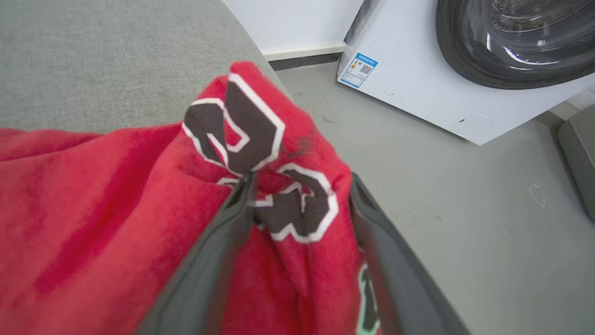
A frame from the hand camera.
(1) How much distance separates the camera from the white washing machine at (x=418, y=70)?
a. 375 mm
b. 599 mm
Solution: b
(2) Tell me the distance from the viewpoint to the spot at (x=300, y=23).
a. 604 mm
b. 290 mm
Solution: a
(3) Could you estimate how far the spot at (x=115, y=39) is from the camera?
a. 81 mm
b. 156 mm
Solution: b
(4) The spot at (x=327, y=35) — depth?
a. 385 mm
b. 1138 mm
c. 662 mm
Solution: c
